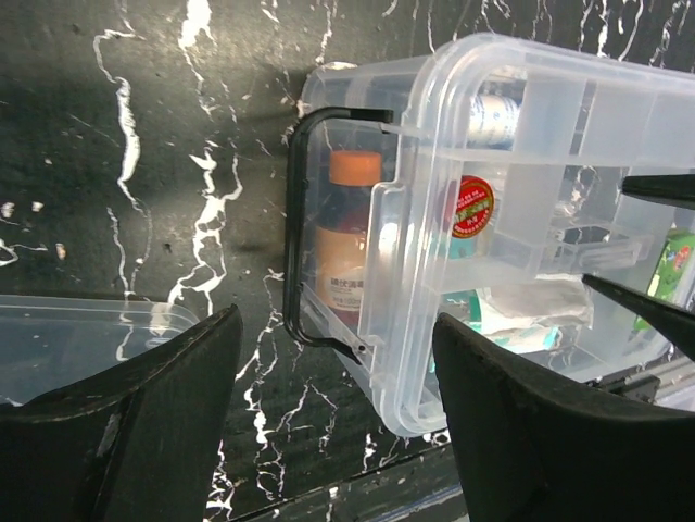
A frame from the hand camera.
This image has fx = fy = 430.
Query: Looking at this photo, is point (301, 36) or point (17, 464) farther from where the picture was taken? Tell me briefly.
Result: Between point (301, 36) and point (17, 464), the greater distance from the camera belongs to point (301, 36).
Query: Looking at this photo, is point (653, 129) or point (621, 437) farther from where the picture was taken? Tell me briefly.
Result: Between point (653, 129) and point (621, 437), the greater distance from the camera belongs to point (653, 129).
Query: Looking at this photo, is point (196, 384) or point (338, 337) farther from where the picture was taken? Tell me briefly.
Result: Between point (196, 384) and point (338, 337), the greater distance from the camera belongs to point (338, 337).
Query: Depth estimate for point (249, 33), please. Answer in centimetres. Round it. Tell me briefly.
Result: The distance from the camera to point (249, 33) is 22 centimetres.
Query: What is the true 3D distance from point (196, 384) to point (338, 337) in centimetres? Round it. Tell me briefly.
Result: From point (196, 384) to point (338, 337) it is 12 centimetres.
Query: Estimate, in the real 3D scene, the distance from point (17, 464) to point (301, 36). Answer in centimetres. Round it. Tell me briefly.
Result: The 3D distance between point (17, 464) and point (301, 36) comes to 23 centimetres.
